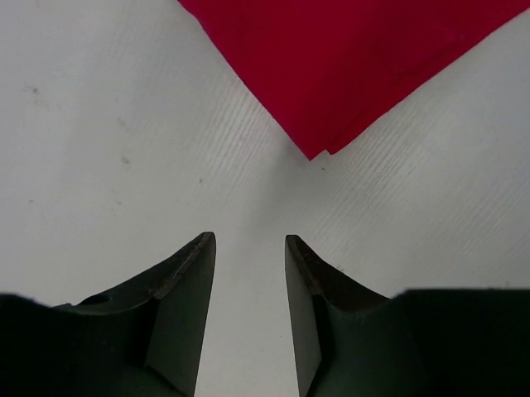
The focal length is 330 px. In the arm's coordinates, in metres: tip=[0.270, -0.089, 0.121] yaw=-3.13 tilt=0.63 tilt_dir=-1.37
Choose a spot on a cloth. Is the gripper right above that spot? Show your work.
Cloth: at (328, 65)
Spot straight below the gripper: (273, 190)
Offset right in the image ≈ 0.037 m
Offset up in the image ≈ 0.088 m
Image right, in the arm's axes = (cos(yaw), sin(yaw)) = (cos(-3.13), sin(-3.13)) = (-1.000, -0.012)
Image up, in the arm's axes = (-sin(yaw), cos(yaw)) = (0.012, -1.000)
Move = offset right · image right + offset up · image up = 0.037 · (-1.000, -0.012) + 0.088 · (0.012, -1.000) = (-0.036, -0.088) m
New position = tip + move = (0.270, -0.089) + (-0.036, -0.088) = (0.234, -0.177) m
Length of the move = √((-0.036)² + (-0.088)²) = 0.095 m
Lined up (within 0.02 m)? 0.095 ≥ 0.02, so no
